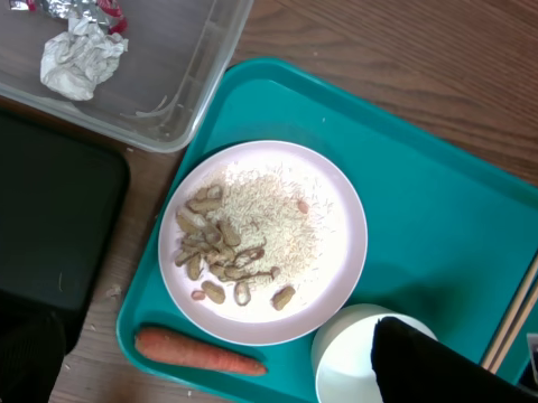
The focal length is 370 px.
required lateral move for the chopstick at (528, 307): right
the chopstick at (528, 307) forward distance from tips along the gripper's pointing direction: 22 centimeters
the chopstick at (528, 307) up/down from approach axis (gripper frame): down: 19 centimeters
